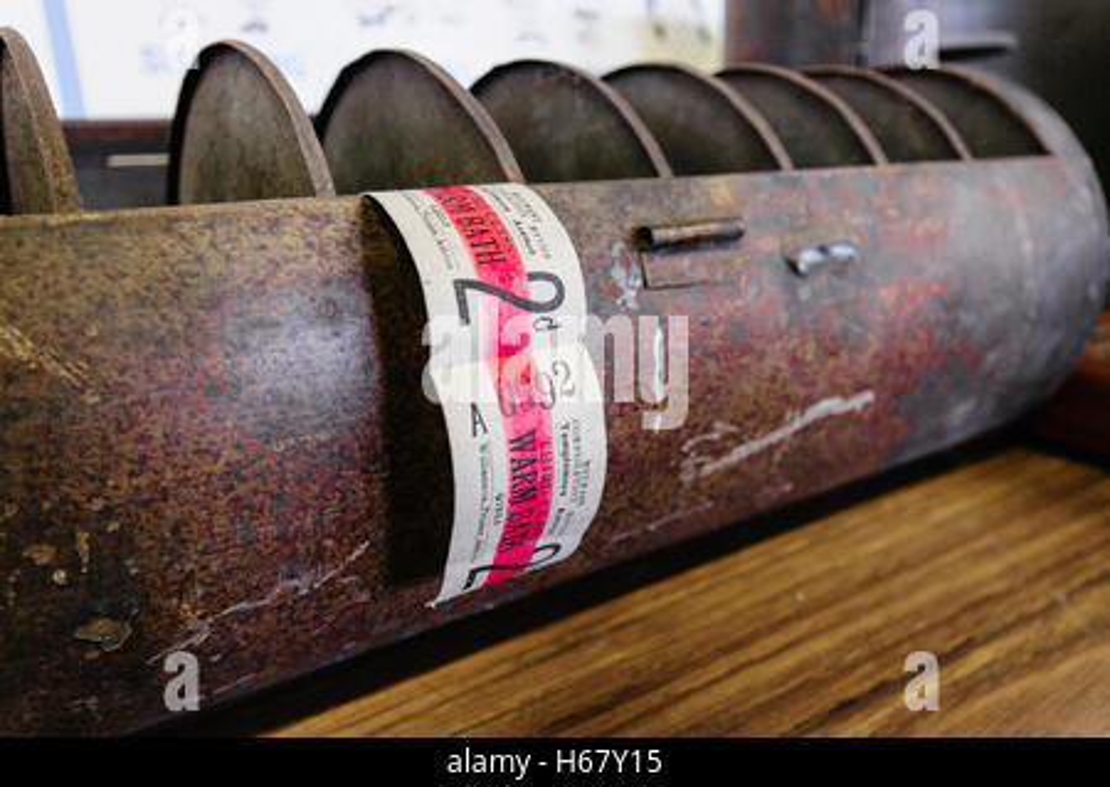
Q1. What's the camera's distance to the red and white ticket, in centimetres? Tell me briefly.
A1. About 14.9 cm from the camera.

